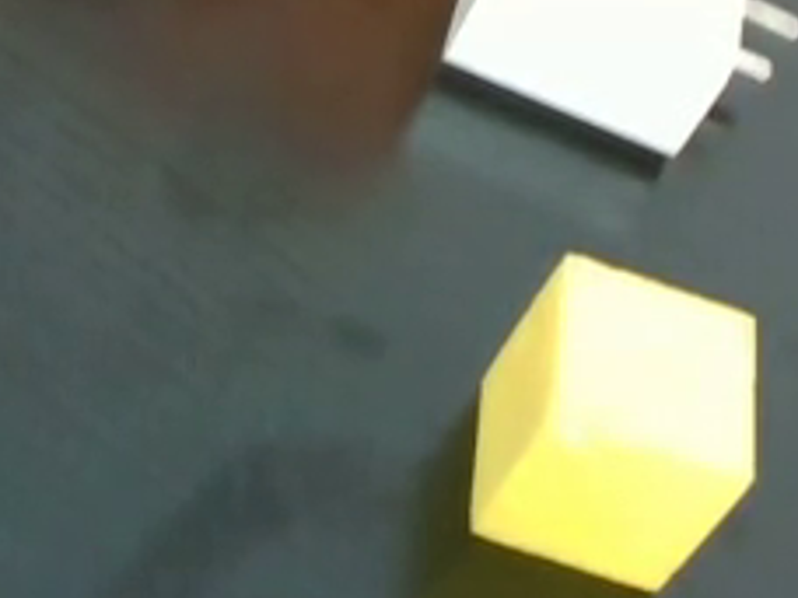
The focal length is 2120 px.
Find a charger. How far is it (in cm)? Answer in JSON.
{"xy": [607, 12], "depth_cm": 42.2}
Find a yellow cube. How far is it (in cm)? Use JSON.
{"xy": [621, 389], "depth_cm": 34.2}
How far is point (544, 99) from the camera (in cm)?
43.5
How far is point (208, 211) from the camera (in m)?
0.386
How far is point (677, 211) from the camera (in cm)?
43.1
